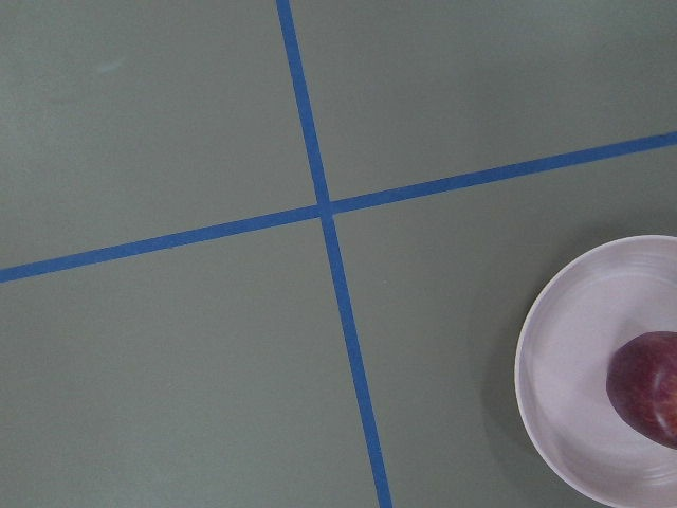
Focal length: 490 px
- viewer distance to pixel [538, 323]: 367 millimetres
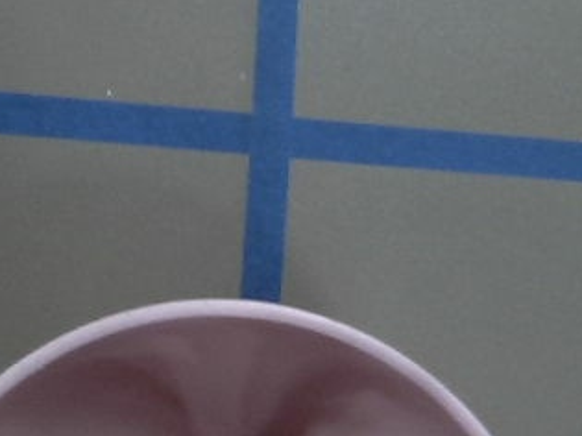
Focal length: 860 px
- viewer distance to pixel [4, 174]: 195 millimetres
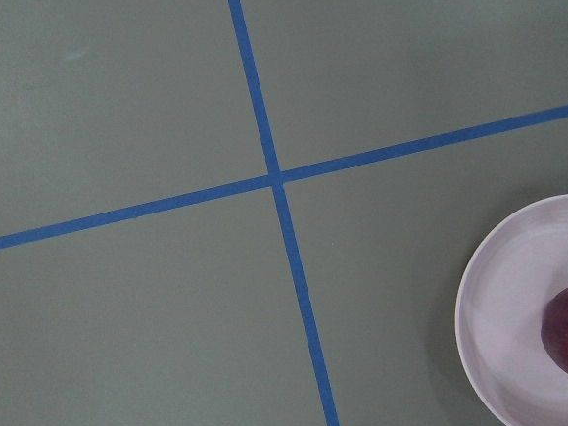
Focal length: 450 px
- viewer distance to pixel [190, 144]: 388 millimetres
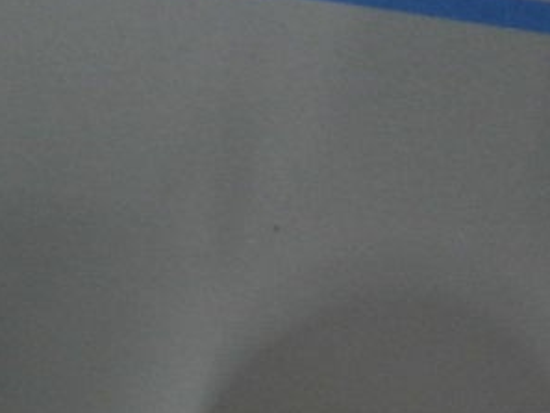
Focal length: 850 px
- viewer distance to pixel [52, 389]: 267 millimetres
